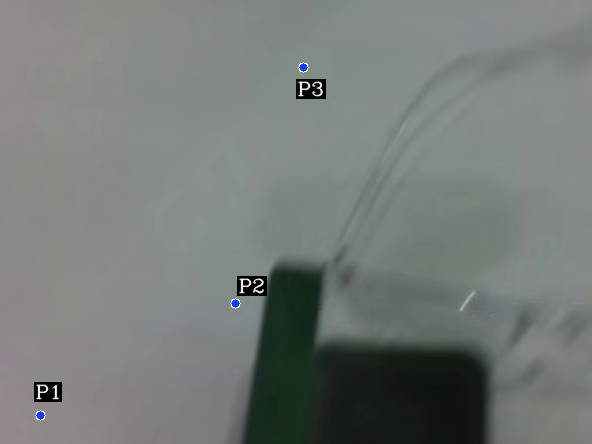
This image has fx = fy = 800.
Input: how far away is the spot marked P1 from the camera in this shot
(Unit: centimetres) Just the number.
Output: 32.8
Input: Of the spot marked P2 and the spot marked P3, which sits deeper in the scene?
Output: spot marked P3
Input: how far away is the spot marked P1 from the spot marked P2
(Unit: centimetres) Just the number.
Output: 8.8
